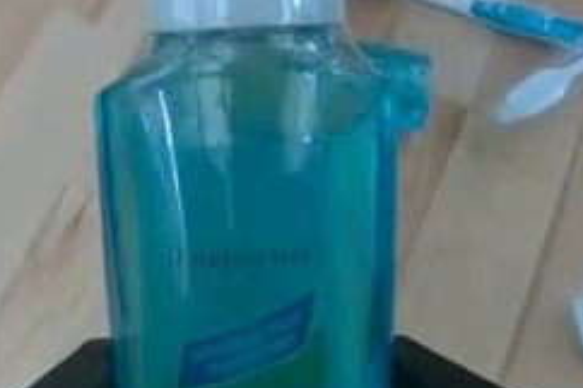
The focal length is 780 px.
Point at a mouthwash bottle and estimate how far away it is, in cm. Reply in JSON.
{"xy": [244, 119], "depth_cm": 8.4}
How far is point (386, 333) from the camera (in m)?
0.097
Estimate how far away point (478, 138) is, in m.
0.310
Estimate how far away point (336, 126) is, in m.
0.086
